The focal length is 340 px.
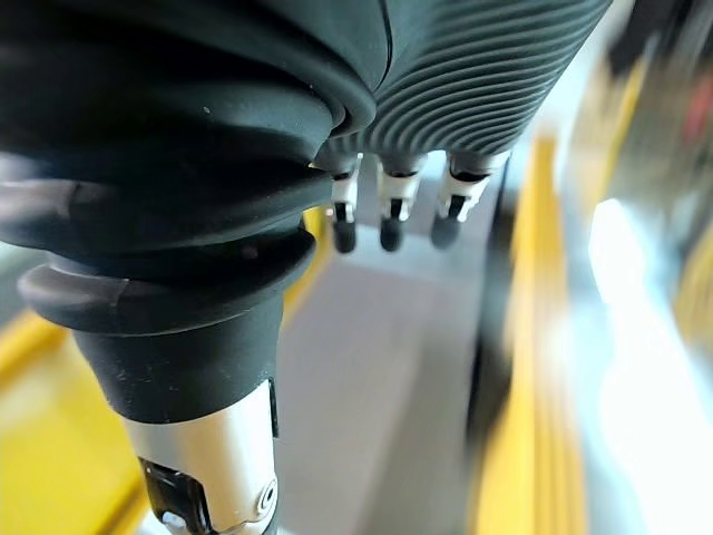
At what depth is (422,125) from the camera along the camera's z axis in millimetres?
90

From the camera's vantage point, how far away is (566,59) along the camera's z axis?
76mm

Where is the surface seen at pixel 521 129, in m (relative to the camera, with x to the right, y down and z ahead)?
(0.052, -0.045, 0.101)

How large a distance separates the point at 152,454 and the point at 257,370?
0.094 ft

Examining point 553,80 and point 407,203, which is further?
point 407,203

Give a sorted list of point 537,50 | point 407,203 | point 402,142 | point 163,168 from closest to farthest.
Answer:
1. point 163,168
2. point 537,50
3. point 402,142
4. point 407,203

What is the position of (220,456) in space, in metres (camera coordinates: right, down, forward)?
(-0.029, 0.039, 0.075)

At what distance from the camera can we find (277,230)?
0.063m

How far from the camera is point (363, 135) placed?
0.316 ft

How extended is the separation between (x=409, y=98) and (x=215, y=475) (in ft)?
0.324

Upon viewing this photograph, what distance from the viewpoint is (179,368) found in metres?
0.063

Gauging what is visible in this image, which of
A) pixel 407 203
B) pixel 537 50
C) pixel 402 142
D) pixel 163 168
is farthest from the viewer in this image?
pixel 407 203

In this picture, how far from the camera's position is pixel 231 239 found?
54mm

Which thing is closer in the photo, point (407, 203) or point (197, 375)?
point (197, 375)

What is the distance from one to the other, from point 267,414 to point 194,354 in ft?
0.097

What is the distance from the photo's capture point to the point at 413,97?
3.18 inches

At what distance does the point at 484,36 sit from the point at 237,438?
99 mm

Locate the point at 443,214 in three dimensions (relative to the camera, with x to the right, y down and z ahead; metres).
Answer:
(0.045, -0.032, 0.162)

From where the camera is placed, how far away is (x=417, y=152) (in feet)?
0.340

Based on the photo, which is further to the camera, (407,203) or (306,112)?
(407,203)

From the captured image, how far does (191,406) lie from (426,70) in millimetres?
86

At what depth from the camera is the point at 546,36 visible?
6.8 cm
